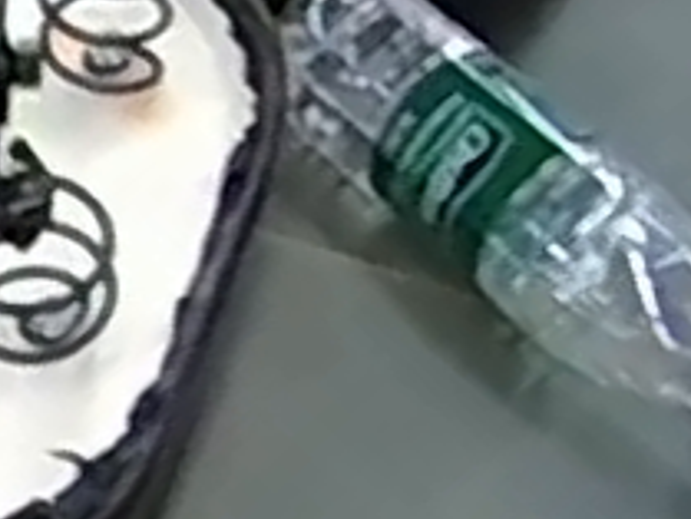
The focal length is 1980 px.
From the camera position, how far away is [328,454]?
0.633 metres

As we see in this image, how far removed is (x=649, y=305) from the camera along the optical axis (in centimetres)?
62.4

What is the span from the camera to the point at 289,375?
0.649m

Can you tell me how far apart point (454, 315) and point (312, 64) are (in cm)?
10.7

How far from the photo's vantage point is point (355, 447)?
636mm

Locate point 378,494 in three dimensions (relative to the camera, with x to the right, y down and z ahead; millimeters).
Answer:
(10, 74, 626)

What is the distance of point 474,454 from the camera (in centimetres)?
64.5

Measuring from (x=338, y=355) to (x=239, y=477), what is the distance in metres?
0.063

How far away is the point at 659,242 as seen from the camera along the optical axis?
63.4 cm

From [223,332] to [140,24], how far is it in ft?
0.346

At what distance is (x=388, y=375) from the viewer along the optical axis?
2.155 feet

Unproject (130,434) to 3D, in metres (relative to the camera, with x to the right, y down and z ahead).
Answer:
(-0.061, 0.050, 0.560)

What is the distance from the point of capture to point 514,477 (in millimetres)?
643

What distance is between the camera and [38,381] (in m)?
0.578

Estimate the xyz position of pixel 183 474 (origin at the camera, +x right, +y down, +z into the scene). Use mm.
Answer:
(-51, 67, 616)

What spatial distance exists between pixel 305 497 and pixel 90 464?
88 mm
